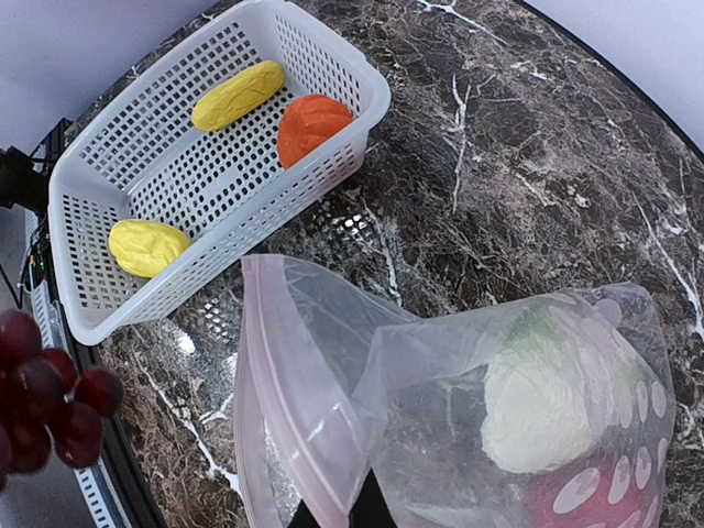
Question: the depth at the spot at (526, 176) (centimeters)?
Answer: 32.0 centimeters.

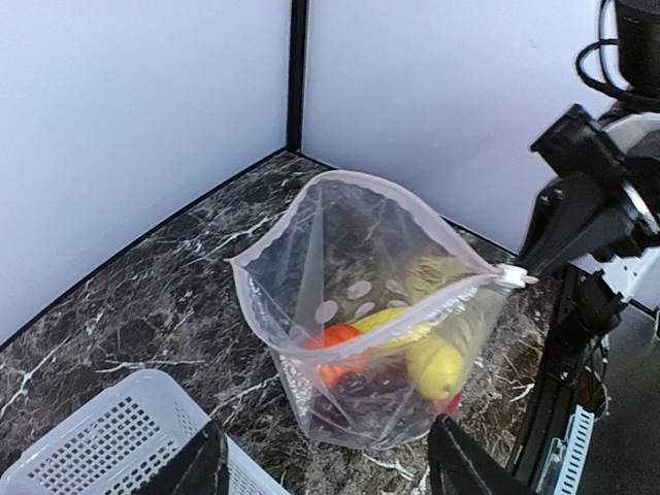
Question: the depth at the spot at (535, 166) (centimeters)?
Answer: 59.3 centimeters.

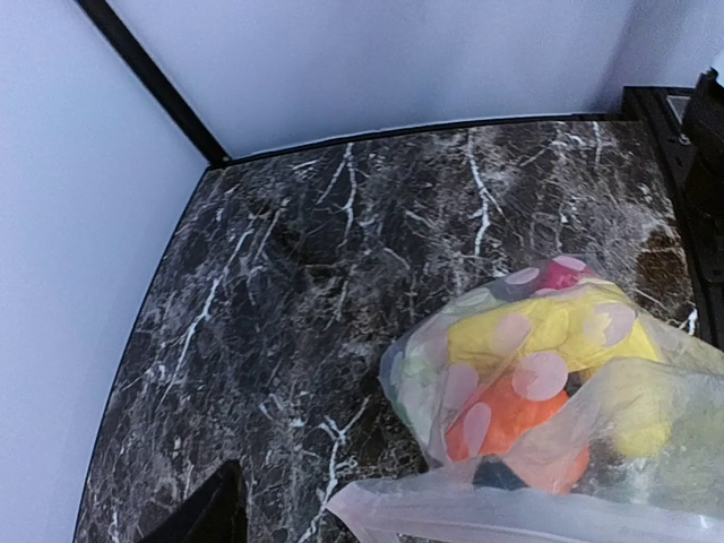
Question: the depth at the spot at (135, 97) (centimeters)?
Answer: 54.5 centimeters.

